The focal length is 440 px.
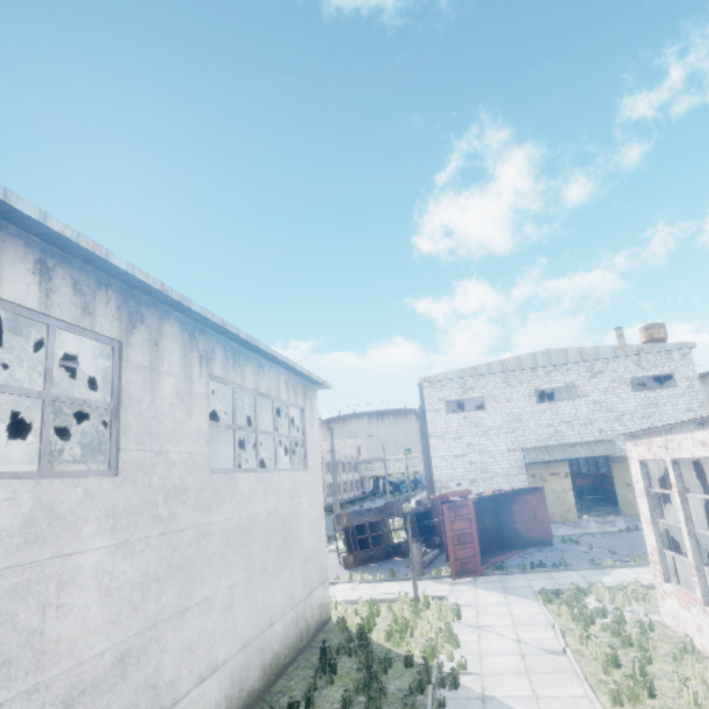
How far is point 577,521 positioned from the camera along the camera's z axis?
26552mm

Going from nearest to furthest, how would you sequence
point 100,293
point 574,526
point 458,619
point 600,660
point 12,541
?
point 12,541
point 100,293
point 600,660
point 458,619
point 574,526

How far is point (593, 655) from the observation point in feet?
29.8

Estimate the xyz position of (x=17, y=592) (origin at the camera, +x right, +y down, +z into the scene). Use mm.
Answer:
(-3739, 2677, 4981)

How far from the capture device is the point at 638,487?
37.7ft

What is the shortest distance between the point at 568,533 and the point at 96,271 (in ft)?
90.3

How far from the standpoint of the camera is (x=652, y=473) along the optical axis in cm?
1116

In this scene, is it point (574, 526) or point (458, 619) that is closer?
point (458, 619)

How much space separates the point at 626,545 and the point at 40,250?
24795 mm

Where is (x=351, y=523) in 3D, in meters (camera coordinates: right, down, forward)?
(-0.08, 8.95, 22.35)

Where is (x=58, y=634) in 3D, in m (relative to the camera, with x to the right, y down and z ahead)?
(-3.55, 3.40, 5.32)

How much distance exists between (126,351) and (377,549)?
62.4 feet

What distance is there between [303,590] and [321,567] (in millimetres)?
1680

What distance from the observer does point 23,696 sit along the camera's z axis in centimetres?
483

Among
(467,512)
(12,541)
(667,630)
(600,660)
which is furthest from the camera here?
(467,512)

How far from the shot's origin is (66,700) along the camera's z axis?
5.25m

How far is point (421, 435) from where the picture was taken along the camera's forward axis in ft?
124

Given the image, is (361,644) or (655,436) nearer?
(655,436)

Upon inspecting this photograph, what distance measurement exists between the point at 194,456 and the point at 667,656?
436 inches

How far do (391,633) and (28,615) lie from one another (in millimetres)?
9718

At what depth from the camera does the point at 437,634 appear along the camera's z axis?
37.6 ft

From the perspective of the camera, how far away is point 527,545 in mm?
22053

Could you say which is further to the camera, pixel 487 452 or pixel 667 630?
pixel 487 452
